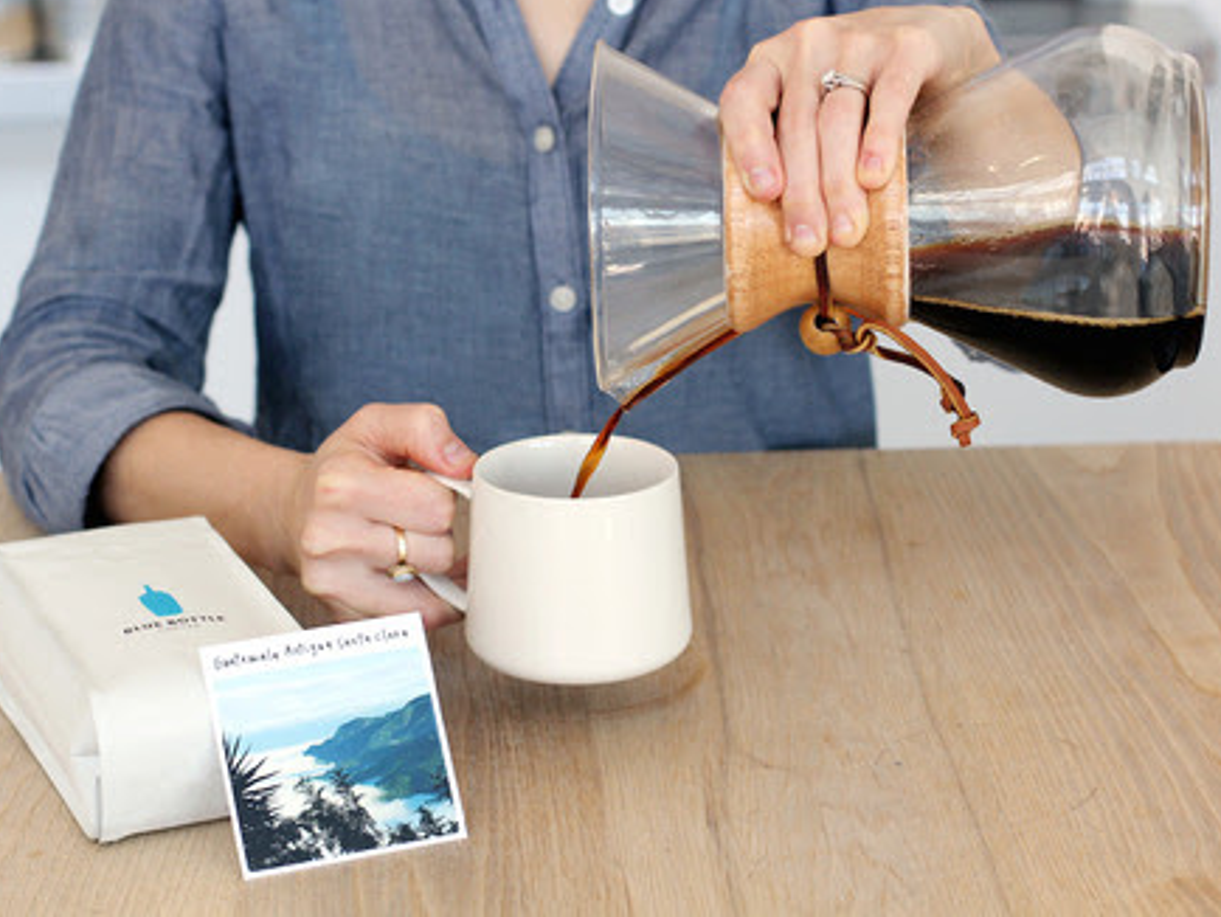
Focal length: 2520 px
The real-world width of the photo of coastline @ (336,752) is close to 8.6 cm.
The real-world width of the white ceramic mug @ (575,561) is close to 9.7 cm.
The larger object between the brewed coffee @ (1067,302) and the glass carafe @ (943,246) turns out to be the glass carafe.
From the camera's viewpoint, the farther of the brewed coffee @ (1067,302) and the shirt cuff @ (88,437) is the shirt cuff.
